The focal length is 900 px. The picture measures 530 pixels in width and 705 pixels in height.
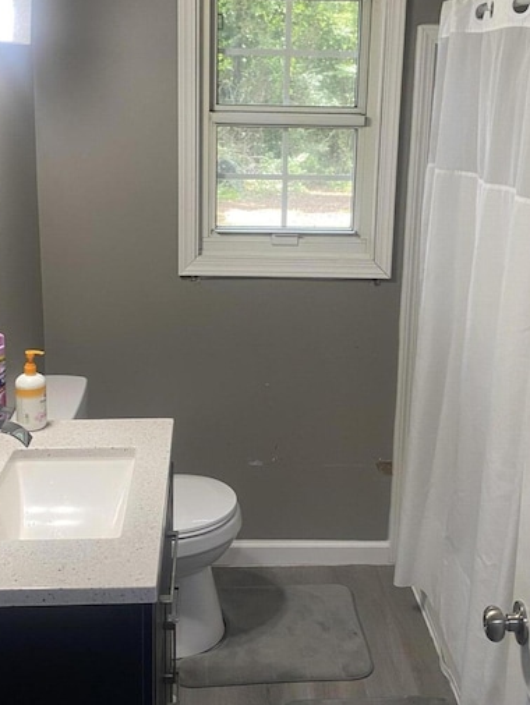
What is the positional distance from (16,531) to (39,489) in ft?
0.37

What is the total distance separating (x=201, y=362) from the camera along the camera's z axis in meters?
3.03

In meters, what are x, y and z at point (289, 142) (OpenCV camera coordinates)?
(0.08, -0.70, 2.95)

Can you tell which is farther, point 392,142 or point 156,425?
point 392,142

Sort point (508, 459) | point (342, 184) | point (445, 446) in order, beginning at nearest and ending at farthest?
point (508, 459) < point (445, 446) < point (342, 184)

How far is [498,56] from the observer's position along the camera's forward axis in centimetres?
210

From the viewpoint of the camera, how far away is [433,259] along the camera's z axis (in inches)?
101

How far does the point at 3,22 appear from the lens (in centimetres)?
188

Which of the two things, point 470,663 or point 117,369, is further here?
point 117,369

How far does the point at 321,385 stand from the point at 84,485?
4.04ft

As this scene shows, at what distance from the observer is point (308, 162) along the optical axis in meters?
2.97

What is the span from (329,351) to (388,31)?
1.06 meters

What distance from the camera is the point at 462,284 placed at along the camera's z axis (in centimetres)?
240

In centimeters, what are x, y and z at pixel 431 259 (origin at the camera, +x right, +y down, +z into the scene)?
(48, -27, 257)

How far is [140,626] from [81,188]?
5.50 feet

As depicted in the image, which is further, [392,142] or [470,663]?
[392,142]

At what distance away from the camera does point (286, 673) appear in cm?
268

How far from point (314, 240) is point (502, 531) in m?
1.30

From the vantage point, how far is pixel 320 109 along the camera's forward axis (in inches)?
114

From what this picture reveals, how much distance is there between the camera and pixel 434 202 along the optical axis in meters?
2.54

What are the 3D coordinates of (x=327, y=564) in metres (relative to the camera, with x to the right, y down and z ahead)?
(0.22, 0.75, 3.26)

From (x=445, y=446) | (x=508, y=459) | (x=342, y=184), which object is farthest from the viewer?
(x=342, y=184)

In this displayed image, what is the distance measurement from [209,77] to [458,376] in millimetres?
1259
